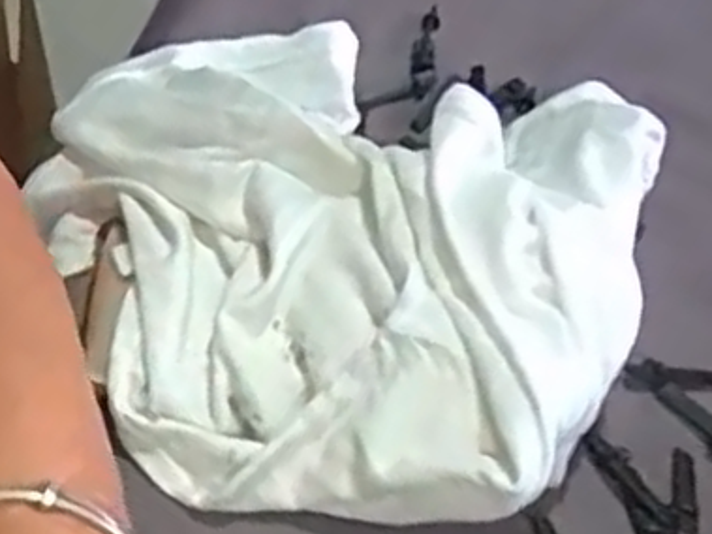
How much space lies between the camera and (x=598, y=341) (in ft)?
1.18

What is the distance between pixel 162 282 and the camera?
384mm

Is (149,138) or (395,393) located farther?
(149,138)

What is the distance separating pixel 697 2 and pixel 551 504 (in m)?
0.29

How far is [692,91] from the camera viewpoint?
0.51 metres

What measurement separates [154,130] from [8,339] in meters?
0.16

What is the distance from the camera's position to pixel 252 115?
424 mm

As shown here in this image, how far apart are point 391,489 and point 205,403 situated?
0.220 ft

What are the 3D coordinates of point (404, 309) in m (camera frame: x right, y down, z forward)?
(0.014, 0.012, 0.353)

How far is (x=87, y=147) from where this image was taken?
1.434 feet

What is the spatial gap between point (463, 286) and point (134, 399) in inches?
4.16

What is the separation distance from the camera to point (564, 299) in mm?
360

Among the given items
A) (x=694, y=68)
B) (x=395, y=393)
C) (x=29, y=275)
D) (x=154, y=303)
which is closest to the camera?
(x=29, y=275)

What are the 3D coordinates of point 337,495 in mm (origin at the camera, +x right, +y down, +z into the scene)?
(-6, 66, 349)

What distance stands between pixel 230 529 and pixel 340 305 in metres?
0.08

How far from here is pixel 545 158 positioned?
43.6 centimetres

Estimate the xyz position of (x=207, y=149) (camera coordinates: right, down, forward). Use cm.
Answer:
(-5.3, -4.2, 42.6)

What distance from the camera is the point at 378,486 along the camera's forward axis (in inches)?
13.37

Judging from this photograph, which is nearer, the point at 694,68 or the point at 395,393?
the point at 395,393

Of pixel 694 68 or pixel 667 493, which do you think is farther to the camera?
pixel 694 68

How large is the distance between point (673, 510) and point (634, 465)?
0.02m

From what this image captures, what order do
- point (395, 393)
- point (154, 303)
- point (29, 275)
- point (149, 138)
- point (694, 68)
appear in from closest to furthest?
point (29, 275), point (395, 393), point (154, 303), point (149, 138), point (694, 68)

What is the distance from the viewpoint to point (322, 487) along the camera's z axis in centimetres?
35.1
